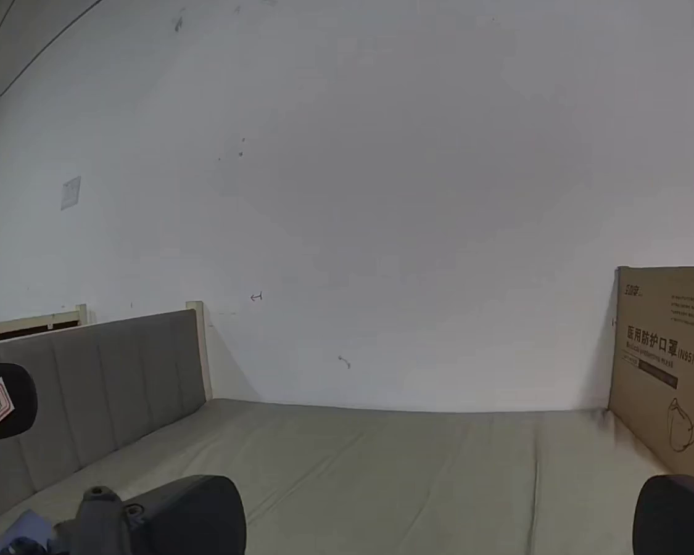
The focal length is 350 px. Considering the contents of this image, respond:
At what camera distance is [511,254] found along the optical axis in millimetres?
1018

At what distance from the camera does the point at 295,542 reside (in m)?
0.49

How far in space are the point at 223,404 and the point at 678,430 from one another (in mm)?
1452

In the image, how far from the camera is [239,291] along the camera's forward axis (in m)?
1.30

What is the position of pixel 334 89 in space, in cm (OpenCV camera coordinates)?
(-8.0, -69.1, 119.9)

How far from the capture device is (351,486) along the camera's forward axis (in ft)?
2.20

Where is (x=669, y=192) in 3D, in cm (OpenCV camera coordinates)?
(106.9, -33.9, 82.3)

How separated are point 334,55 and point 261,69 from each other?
31.7 cm

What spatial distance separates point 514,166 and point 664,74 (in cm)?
78.4

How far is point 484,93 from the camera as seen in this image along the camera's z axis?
3.400ft

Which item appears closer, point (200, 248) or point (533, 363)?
point (533, 363)

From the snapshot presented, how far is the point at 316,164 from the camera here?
1.21 meters

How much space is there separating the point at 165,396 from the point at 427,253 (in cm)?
100.2

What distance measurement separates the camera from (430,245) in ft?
3.59

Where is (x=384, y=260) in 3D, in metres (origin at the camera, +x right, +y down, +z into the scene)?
(0.119, -0.056, 1.140)

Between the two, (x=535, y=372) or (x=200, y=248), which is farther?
(x=200, y=248)

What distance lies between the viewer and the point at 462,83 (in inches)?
41.71

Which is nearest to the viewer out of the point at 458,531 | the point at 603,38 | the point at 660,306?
the point at 458,531

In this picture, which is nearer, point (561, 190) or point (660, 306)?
point (660, 306)

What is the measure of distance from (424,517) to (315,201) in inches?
39.67

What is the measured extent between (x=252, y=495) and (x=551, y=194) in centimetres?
118.1

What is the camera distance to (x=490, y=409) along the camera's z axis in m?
1.03

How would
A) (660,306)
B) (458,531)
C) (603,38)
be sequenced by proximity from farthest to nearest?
1. (603,38)
2. (660,306)
3. (458,531)
